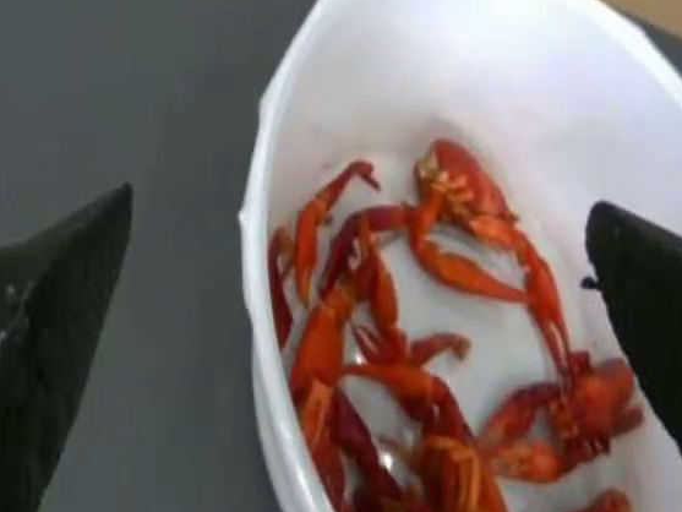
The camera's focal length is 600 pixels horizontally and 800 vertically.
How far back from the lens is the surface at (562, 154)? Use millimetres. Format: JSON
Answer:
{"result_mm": 290}
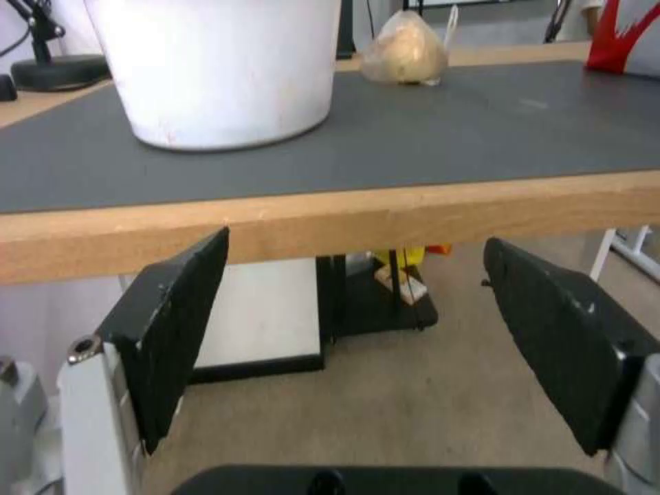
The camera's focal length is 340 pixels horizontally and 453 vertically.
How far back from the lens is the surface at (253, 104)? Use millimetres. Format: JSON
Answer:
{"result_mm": 259}
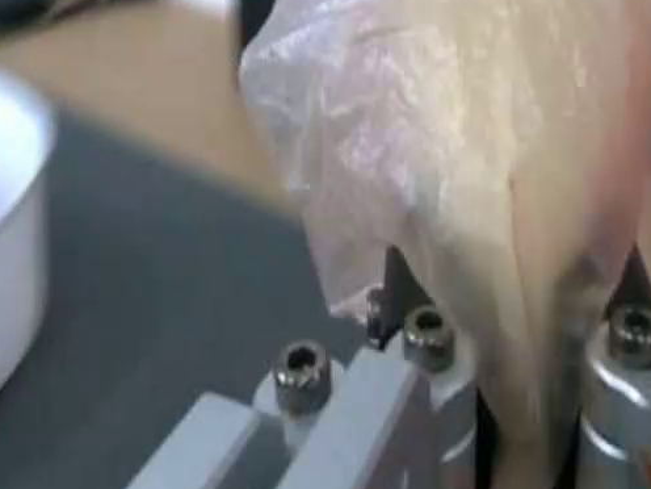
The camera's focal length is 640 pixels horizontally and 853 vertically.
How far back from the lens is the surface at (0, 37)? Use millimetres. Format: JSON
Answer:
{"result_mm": 803}
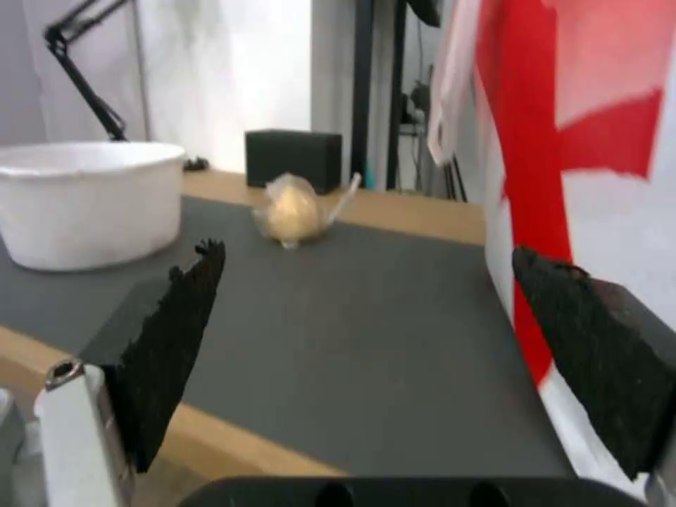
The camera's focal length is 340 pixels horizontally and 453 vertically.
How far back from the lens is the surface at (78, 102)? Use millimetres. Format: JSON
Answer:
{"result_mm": 1068}
